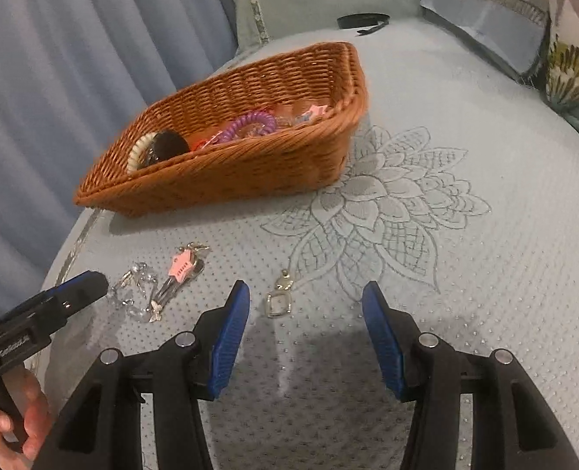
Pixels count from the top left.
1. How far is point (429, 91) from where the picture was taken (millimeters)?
236 mm
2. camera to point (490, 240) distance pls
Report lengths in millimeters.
120 mm
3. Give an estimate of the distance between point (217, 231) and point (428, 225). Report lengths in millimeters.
145 mm
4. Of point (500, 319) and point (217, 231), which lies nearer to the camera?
Point (500, 319)
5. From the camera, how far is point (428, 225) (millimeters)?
140 mm
